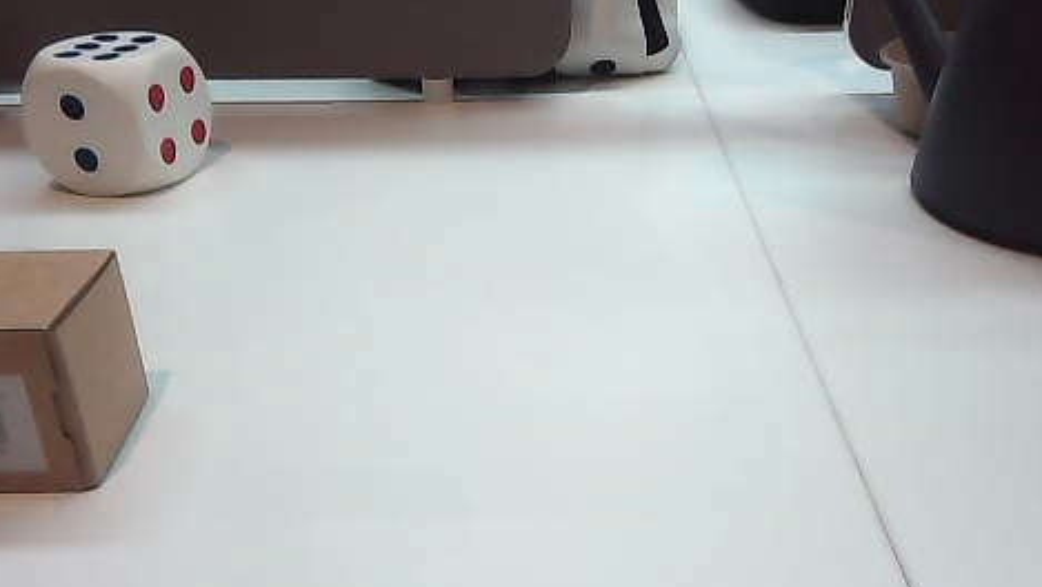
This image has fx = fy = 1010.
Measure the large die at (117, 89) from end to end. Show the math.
Physical size ≈ 10.3 cm
Opposite edges: (117, 32), (117, 194)
Size in pixels = 194 - 32 = 162 px
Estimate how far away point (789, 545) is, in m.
0.332
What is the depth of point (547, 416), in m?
0.399
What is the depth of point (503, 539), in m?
0.338
